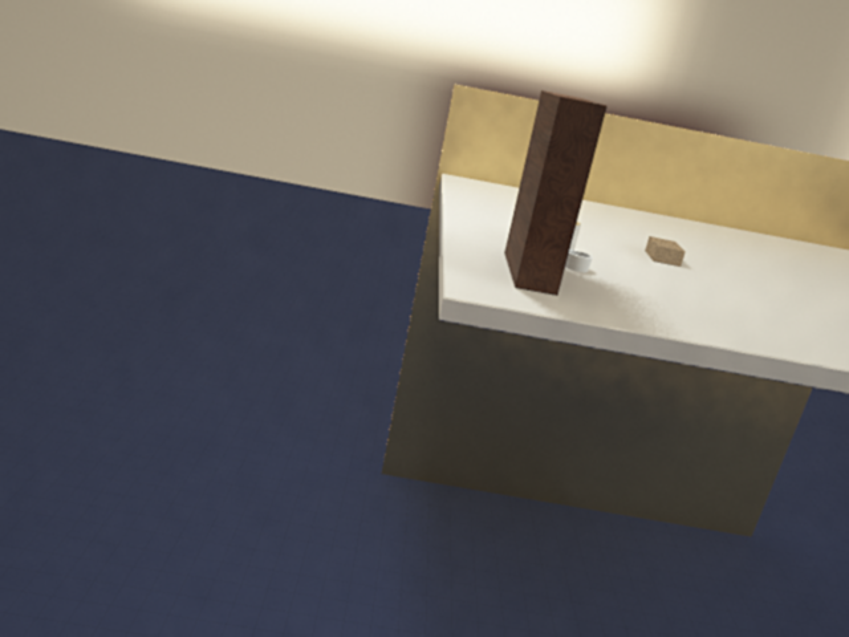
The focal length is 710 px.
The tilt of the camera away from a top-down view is 70°.
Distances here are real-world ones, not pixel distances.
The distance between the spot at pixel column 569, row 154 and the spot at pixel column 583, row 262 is 23.4 centimeters.
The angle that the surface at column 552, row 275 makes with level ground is 90°.
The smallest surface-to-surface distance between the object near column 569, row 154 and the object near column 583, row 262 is 3.3 centimeters.
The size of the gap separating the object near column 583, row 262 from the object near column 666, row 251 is 20.0 centimeters.
